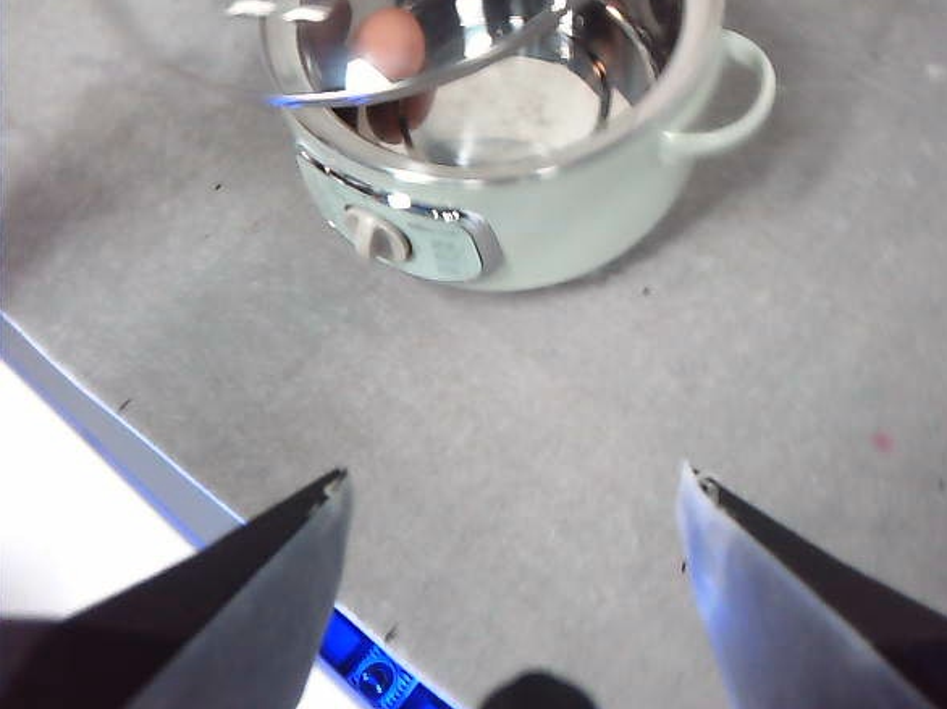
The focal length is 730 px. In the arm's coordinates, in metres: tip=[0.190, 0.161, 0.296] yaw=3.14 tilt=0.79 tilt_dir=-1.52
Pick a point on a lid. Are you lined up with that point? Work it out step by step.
Lid: at (351, 33)
Going straight down, the gripper lands at: (551, 605)
Gap right in the picture ~ -0.111 m
Gap up in the picture ~ 0.303 m
Picture right, in the arm's axes = (cos(yaw), sin(yaw)) = (cos(3.14), sin(3.14)) = (-1.000, 0.002)
Picture up, in the arm's axes = (-sin(yaw), cos(yaw)) = (-0.002, -1.000)
Move = gap right * picture right + gap up * picture up = -0.111 * (-1.000, 0.002) + 0.303 * (-0.002, -1.000) = (0.110, -0.303) m
Target = tip + move = (0.190, 0.161) + (0.110, -0.303) = (0.300, -0.142) m
Length of the move = sqrt(0.110**2 + (-0.303)**2) = 0.322 m
Lined up (within 0.02 m)? 0.322 >= 0.02, so no
